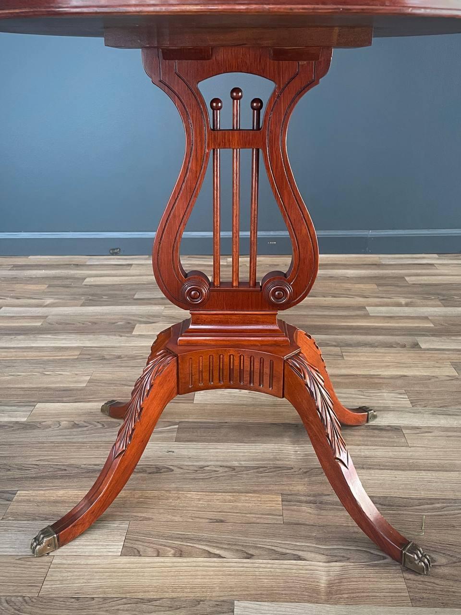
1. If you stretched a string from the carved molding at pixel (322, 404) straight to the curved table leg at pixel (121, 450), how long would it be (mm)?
Approx. 283 millimeters.
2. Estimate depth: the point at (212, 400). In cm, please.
Approx. 167.8 centimeters.
